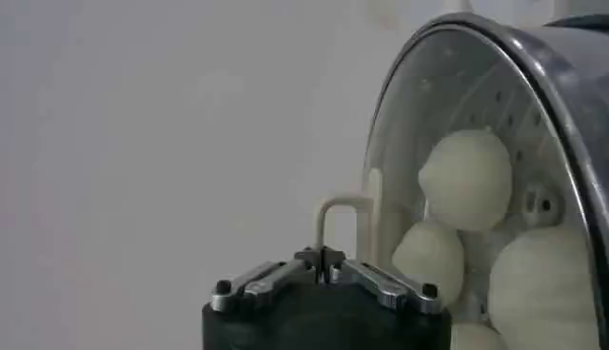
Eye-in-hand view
Along the viewing direction, how far away is the point at (x=298, y=222) in cm? Number only.
54.9

Is the point at (x=215, y=238) more distant from the camera than 20 centimetres? (yes/no)
Yes.

How far away from the viewer does the point at (x=157, y=130) sit in cm? Number only.
52.5

Which is further into the scene, the point at (x=337, y=295) or the point at (x=231, y=88)?
point at (x=231, y=88)

Measure the point at (x=265, y=35) to the point at (x=268, y=126), straight line. In cm, please. Number only.
15.6

Does the point at (x=265, y=35) sit beyond the 90 centimetres mark from the camera? (yes/no)
No.

How far off is the point at (x=268, y=126) from whoever took this picture in cm? Number only.
54.2

